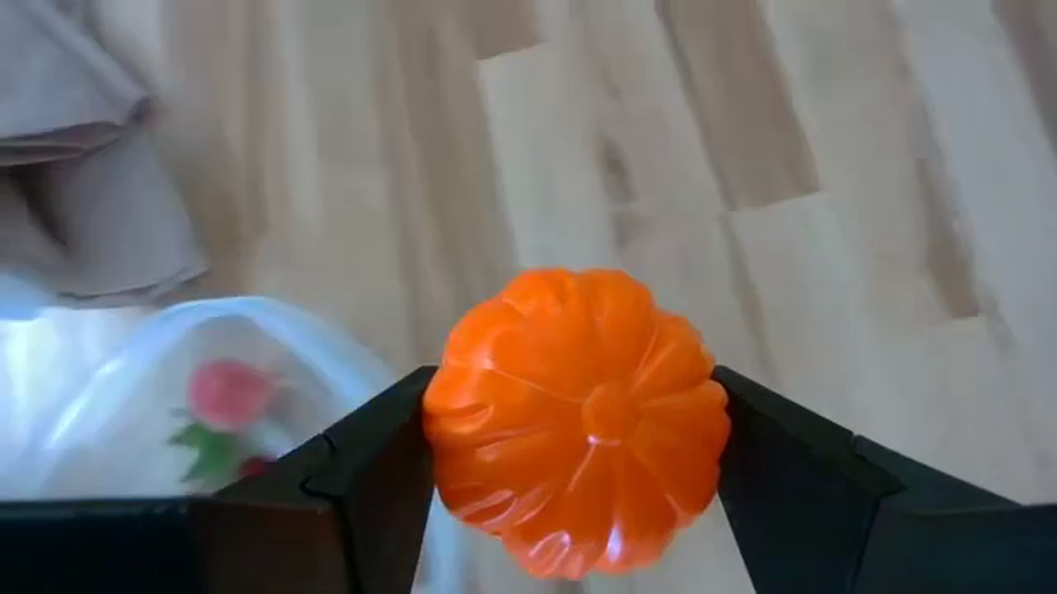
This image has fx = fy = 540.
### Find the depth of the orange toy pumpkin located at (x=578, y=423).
0.081 m

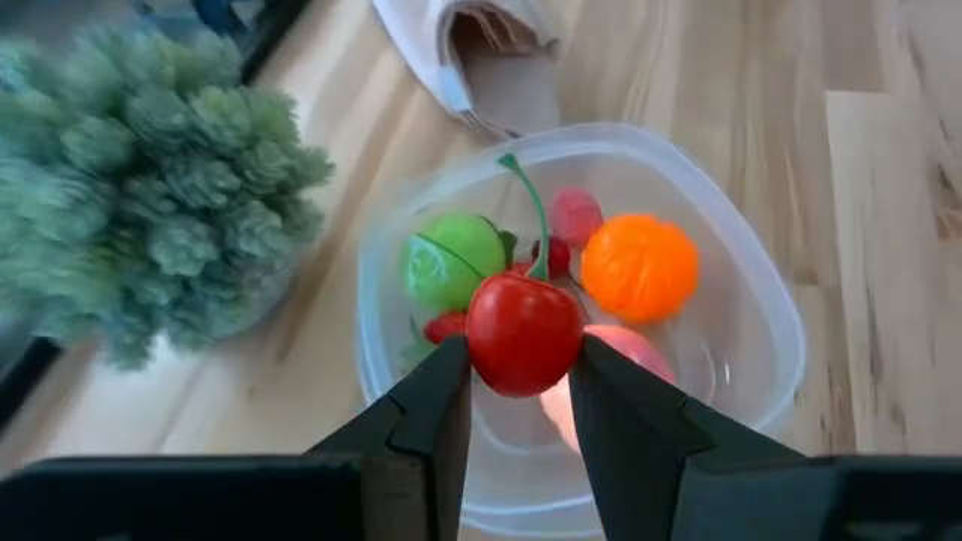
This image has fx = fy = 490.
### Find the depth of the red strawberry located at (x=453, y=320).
0.229 m

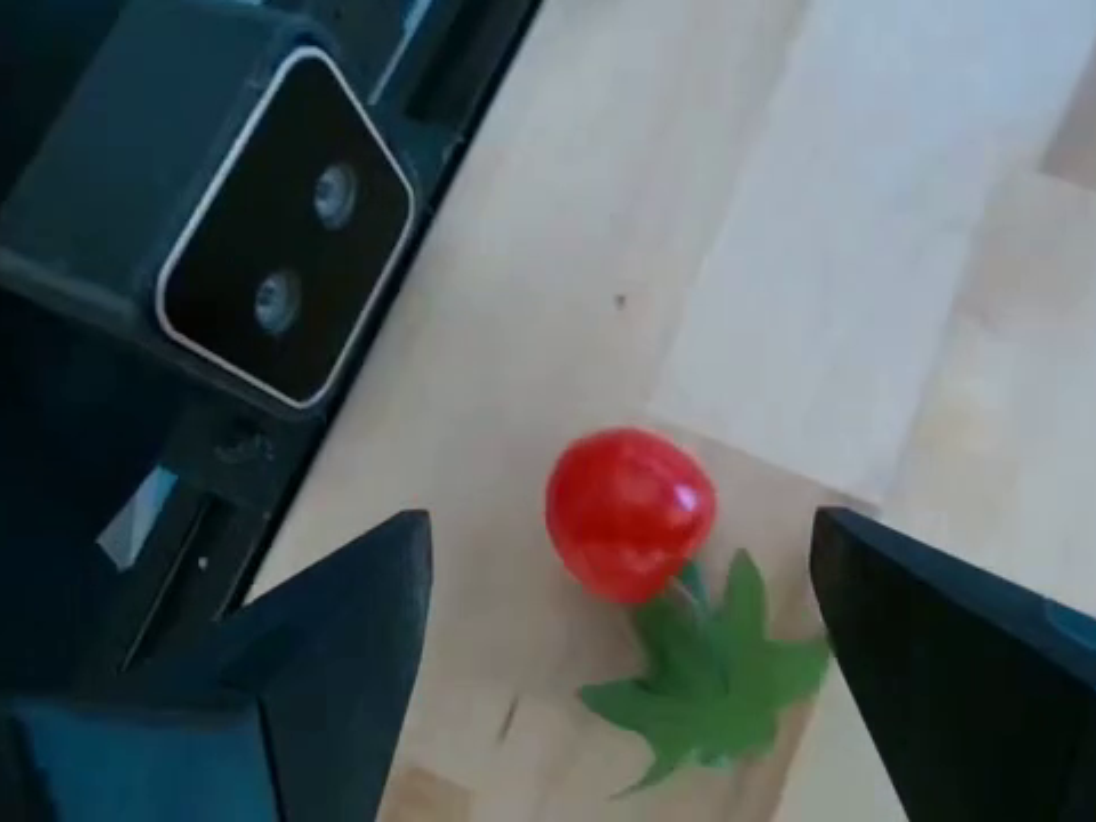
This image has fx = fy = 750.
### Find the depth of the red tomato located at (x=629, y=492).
0.111 m

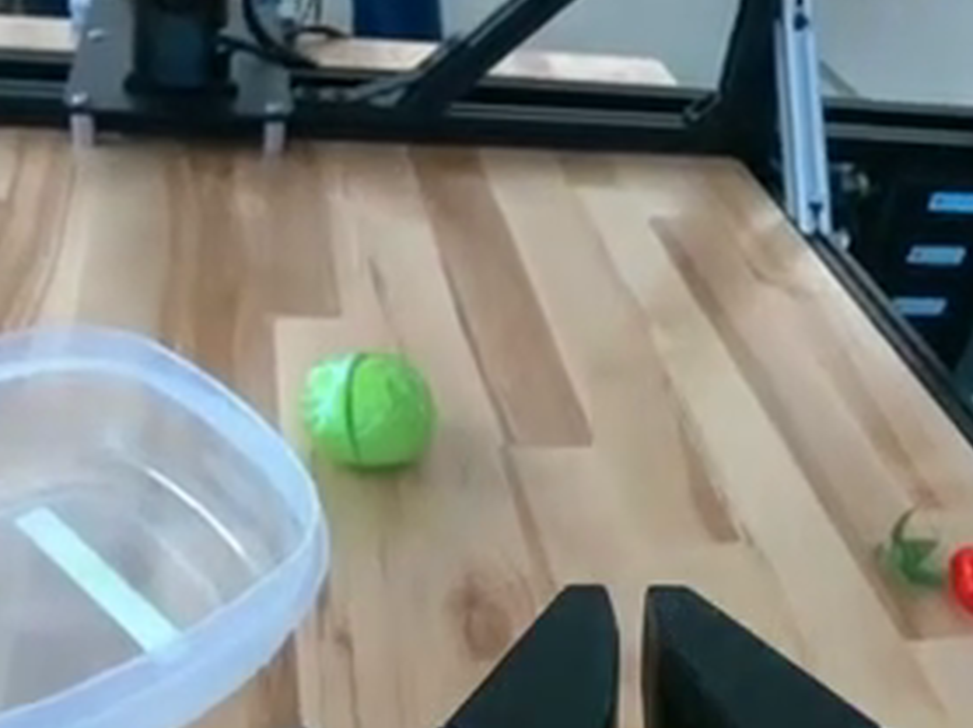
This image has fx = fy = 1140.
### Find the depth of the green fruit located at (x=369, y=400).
0.441 m

